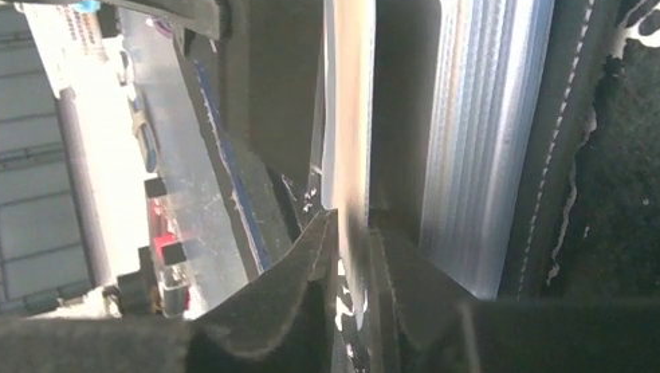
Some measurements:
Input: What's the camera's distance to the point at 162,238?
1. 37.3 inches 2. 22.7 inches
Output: 1
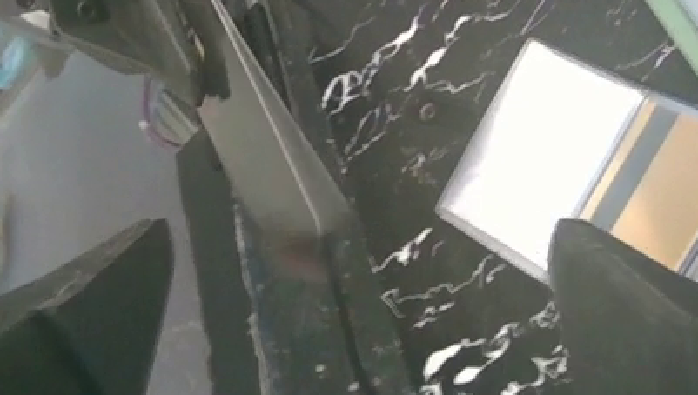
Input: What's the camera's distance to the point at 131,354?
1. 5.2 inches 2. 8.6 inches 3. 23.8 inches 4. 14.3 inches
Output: 1
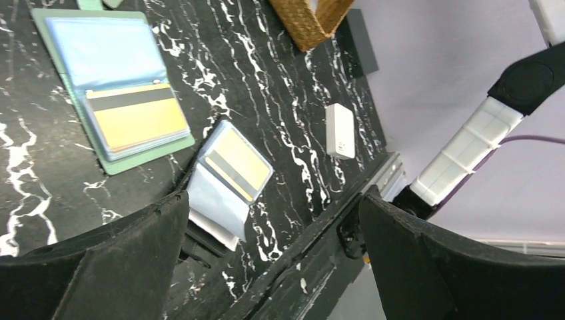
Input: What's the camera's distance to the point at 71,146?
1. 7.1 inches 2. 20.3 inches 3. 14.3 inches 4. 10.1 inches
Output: 4
